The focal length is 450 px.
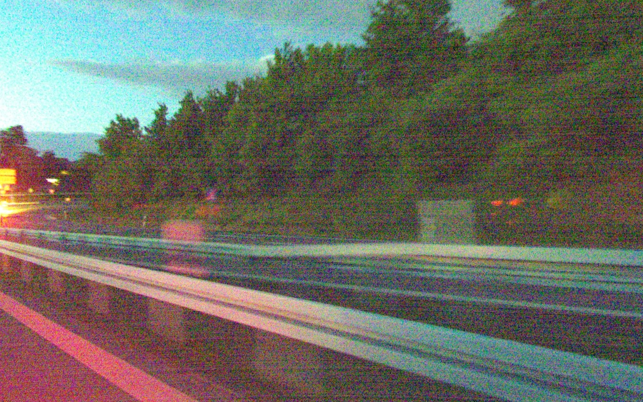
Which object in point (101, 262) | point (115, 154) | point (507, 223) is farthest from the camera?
point (115, 154)

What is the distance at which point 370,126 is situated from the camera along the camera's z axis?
30.3 m

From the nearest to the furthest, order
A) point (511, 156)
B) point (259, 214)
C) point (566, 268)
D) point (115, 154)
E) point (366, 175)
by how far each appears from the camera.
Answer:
point (566, 268), point (511, 156), point (366, 175), point (259, 214), point (115, 154)

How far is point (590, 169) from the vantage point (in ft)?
63.8

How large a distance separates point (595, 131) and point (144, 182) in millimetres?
41865

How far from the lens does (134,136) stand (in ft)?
203

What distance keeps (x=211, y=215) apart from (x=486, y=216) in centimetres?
2197

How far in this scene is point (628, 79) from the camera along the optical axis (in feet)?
70.1

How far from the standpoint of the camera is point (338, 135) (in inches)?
1198

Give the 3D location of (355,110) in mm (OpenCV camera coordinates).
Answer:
(2728, -7039, 35845)

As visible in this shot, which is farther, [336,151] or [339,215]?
[336,151]

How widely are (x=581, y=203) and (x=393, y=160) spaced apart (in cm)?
1119

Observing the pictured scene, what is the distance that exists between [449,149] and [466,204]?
12.3 ft

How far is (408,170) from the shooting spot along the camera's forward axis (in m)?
24.6

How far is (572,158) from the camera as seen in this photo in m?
20.0

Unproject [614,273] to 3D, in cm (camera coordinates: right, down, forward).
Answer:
(327, 78, 506)

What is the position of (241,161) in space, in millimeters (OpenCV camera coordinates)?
(-6535, -3117, 36442)

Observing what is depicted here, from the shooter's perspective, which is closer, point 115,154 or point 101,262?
point 101,262

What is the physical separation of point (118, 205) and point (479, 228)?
44662 mm

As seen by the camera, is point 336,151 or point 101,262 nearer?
point 101,262

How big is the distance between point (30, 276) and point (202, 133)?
40.1m

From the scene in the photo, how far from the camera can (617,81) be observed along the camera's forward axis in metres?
20.4

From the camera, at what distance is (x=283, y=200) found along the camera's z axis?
30908mm
